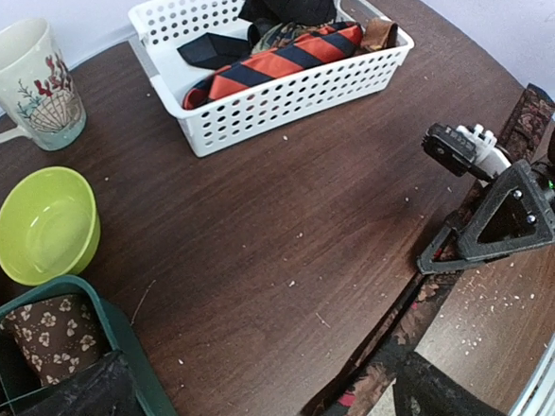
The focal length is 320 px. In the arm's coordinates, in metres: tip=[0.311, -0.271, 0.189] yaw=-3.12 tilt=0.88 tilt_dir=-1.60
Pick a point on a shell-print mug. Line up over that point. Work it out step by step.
Shell-print mug: pixel (29, 87)
Spot straight below the gripper: (251, 361)
Offset right in the image ≈ -0.218 m
Offset up in the image ≈ 0.211 m
Image right, in the arm's axes = (cos(yaw), sin(yaw)) = (cos(-3.12), sin(-3.12)) = (-1.000, -0.022)
Image up, in the arm's axes = (-sin(yaw), cos(yaw)) = (0.022, -1.000)
Move = offset right × image right + offset up × image up = -0.218 × (-1.000, -0.022) + 0.211 × (0.022, -1.000) = (0.223, -0.206) m
Goal = tip + move = (0.311, -0.271) + (0.223, -0.206) = (0.534, -0.477) m
Length of the move = √(0.223² + (-0.206)²) = 0.304 m
Lined up before the move (within 0.02 m)? 0.304 ≥ 0.02, so no
